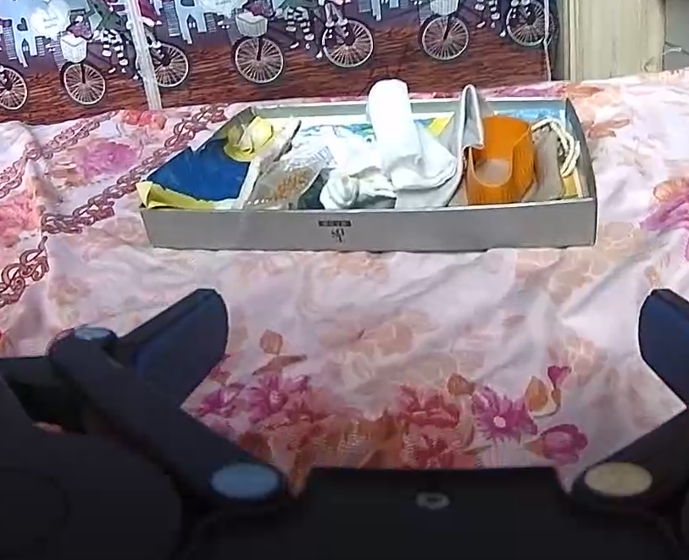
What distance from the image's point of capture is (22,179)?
63.6cm

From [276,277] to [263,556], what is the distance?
0.358m

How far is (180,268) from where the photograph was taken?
439 mm

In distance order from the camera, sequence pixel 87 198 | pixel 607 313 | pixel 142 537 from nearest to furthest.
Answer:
pixel 142 537
pixel 607 313
pixel 87 198

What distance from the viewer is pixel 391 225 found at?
406 millimetres

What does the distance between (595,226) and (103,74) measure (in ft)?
3.719

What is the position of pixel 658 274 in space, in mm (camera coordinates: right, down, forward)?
(188, 1, 354)

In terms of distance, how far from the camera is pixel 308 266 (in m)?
0.413

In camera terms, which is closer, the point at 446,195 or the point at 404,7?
the point at 446,195

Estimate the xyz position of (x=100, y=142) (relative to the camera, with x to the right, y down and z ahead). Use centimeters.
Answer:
(-30.5, -15.6, 73.7)

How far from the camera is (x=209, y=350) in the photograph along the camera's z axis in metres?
0.130

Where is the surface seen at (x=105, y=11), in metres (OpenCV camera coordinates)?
(-0.500, -0.512, 1.144)

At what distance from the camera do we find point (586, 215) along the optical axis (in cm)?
37.8

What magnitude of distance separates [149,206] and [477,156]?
0.818 ft

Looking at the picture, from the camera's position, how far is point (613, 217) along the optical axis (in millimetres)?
416

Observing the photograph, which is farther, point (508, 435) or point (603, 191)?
point (603, 191)

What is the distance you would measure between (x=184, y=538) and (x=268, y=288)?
345mm

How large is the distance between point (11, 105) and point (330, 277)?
3.947 feet

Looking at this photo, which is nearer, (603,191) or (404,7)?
(603,191)

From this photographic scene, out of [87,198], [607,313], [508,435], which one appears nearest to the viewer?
[508,435]

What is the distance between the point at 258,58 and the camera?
1176 mm

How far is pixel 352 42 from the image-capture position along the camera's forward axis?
3.797 feet

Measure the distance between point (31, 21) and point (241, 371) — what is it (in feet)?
3.865
